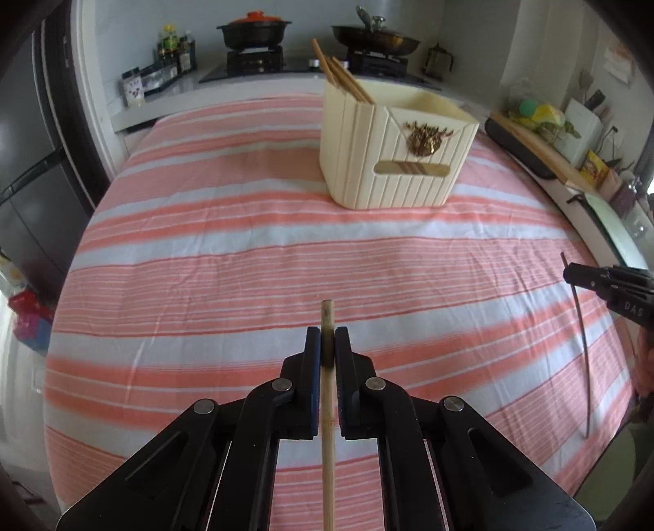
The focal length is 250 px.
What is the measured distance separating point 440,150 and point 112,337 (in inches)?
14.62

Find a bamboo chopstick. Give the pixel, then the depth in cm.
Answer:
(328, 428), 11.1 cm

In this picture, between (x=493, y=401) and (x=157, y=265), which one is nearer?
(x=493, y=401)

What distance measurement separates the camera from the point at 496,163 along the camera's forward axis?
42.5cm

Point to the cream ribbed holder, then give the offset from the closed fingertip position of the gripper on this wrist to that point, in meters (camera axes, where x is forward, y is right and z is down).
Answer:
(392, 150), offset (0.089, 0.065, -0.150)

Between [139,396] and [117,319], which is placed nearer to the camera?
[139,396]

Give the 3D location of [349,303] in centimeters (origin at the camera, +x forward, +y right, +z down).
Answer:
(20.9, 2.0, 2.8)

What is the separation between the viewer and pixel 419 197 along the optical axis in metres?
0.277

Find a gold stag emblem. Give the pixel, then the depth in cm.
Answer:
(425,136), 20.7 cm

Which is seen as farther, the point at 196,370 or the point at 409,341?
the point at 409,341

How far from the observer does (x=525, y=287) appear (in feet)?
0.776

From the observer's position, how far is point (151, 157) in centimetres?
33.1

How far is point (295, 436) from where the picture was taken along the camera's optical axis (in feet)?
0.215

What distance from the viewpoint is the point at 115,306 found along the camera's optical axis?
0.181 metres

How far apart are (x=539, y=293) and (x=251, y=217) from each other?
0.360 meters

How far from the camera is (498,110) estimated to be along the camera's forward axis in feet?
2.107

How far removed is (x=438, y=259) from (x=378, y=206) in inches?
3.57

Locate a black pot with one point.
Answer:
(254, 30)

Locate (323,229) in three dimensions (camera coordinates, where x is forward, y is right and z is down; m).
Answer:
(0.255, -0.001, -0.041)

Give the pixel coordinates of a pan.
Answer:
(376,36)

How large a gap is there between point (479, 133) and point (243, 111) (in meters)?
0.618

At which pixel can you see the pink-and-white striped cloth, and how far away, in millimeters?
(229, 261), 223 millimeters

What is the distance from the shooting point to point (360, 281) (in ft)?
0.733
